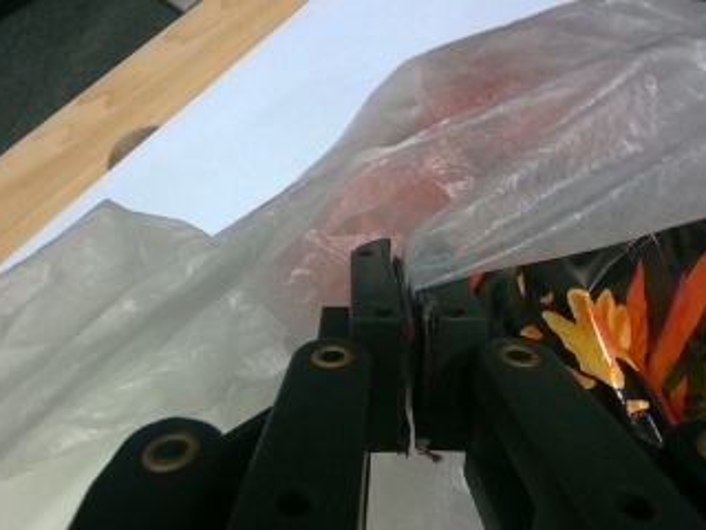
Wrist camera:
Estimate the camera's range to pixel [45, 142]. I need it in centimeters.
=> 32.7 centimetres, roughly.
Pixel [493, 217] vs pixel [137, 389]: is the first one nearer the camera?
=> Yes.
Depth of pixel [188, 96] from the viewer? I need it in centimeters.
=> 33.3 centimetres.
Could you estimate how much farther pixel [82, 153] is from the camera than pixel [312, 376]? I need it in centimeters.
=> 25.3 centimetres.
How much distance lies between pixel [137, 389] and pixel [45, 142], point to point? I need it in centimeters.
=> About 22.0 centimetres, straight-line.
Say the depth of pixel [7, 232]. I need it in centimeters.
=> That's 29.6 centimetres.
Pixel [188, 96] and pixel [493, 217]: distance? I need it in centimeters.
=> Straight line: 28.5 centimetres.
